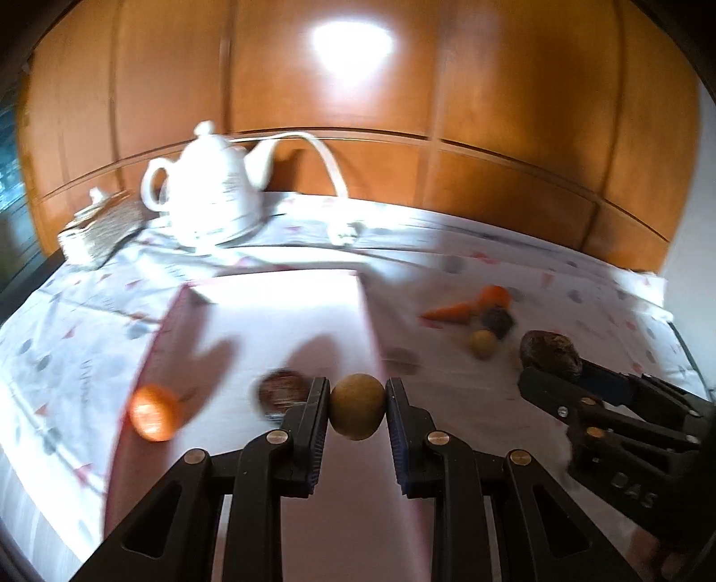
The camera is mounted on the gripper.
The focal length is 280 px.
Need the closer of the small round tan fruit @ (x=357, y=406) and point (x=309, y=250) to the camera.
The small round tan fruit @ (x=357, y=406).
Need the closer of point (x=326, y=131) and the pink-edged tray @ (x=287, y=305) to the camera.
The pink-edged tray @ (x=287, y=305).
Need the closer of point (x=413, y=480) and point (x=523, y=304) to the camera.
Point (x=413, y=480).
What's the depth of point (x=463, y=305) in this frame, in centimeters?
~27.7 centimeters.
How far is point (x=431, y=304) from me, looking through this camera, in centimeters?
~29.6 centimeters.
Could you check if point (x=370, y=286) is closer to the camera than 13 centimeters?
No.
